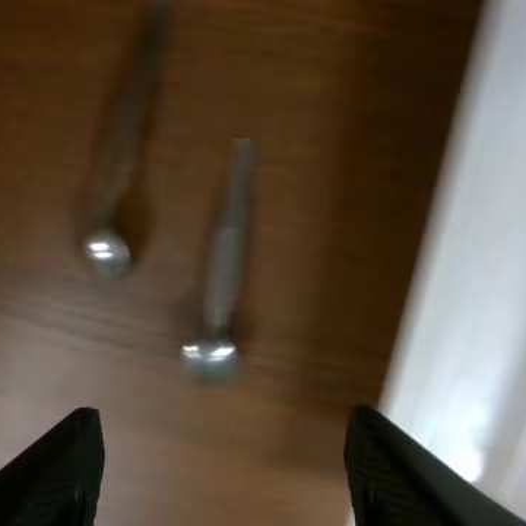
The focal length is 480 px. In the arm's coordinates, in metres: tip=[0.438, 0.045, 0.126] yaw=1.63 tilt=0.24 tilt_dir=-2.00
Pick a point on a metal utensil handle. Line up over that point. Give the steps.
Metal utensil handle: pixel (228, 250)
Spot straight below the gripper: (287, 241)
Gap right in the picture ≈ -0.027 m
Gap up in the picture ≈ -0.006 m
Picture right, in the arm's axes = (cos(yaw), sin(yaw)) = (cos(1.63), sin(1.63)) = (-0.059, 0.998)
Picture up, in the arm's axes = (-sin(yaw), cos(yaw)) = (-0.998, -0.059)
Move = gap right * picture right + gap up * picture up = -0.027 * (-0.059, 0.998) + (-0.006) * (-0.998, -0.059) = (0.008, -0.027) m
Goal = tip + move = (0.438, 0.045) + (0.008, -0.027) = (0.446, 0.018) m
Distance to move = sqrt(0.008^2 + (-0.027)^2) = 0.028 m
Lined up already (within 0.02 m)? 0.028 >= 0.02, so no
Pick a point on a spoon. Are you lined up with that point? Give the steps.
Spoon: pixel (107, 253)
Spot straight below the gripper: (287, 241)
Gap right in the picture ≈ -0.089 m
Gap up in the picture ≈ -0.012 m
Picture right, in the arm's axes = (cos(yaw), sin(yaw)) = (cos(1.63), sin(1.63)) = (-0.059, 0.998)
Picture up, in the arm's axes = (-sin(yaw), cos(yaw)) = (-0.998, -0.059)
Move = gap right * picture right + gap up * picture up = -0.089 * (-0.059, 0.998) + (-0.012) * (-0.998, -0.059) = (0.017, -0.088) m
Goal = tip + move = (0.438, 0.045) + (0.017, -0.088) = (0.455, -0.043) m
Distance to move = sqrt(0.017^2 + (-0.088)^2) = 0.090 m
Lined up (within 0.02 m)? 0.090 >= 0.02, so no
